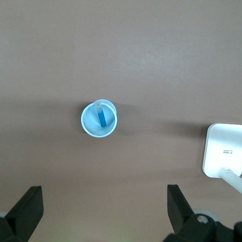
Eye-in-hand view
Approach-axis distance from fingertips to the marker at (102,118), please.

43.3 cm.

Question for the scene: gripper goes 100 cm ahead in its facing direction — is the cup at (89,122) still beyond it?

no

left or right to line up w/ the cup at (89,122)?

Left.

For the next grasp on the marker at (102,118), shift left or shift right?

Left for the marker at (102,118).

